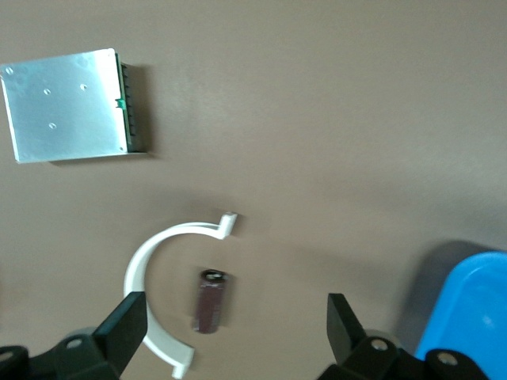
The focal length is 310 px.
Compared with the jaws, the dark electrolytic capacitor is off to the left.
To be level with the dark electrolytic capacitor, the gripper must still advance 15.0 centimetres.
